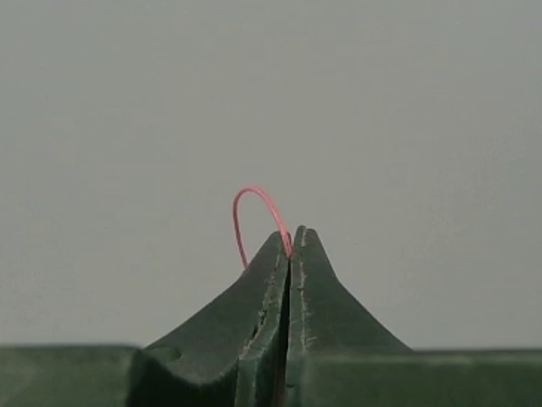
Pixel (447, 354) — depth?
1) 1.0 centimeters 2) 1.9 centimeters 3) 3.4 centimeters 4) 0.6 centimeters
3) 3.4 centimeters
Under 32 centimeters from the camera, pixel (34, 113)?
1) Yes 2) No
2) No
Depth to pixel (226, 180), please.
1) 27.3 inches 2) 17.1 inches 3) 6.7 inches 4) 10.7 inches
2) 17.1 inches
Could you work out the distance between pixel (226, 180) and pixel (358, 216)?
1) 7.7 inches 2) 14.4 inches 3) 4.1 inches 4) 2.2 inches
3) 4.1 inches
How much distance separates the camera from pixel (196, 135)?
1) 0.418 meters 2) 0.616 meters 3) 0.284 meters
1) 0.418 meters
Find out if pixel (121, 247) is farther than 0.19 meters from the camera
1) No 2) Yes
2) Yes
